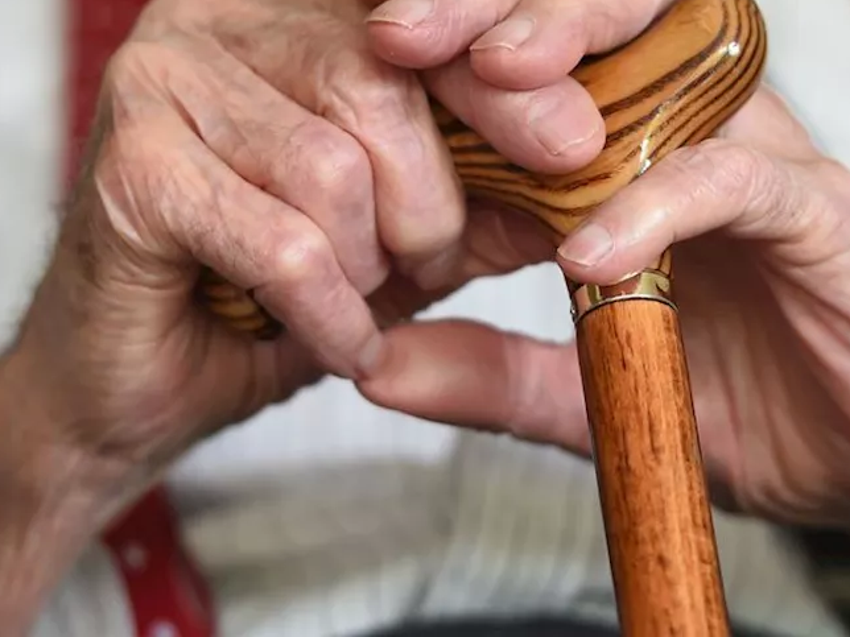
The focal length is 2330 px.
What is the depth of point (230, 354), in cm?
54.9
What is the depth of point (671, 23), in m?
0.508
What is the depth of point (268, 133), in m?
0.514
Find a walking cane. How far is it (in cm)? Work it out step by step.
Position in the image: (631, 309)
Edge pixels: (626, 45), (631, 632)
Size in the image = √((631 - 626)² + (632 - 45)²) = 587 px
Physical size ≈ 12.2 cm
Distance = focal length × physical size / size in the image = 2330 × 12.2 / 587 = 48.4 cm
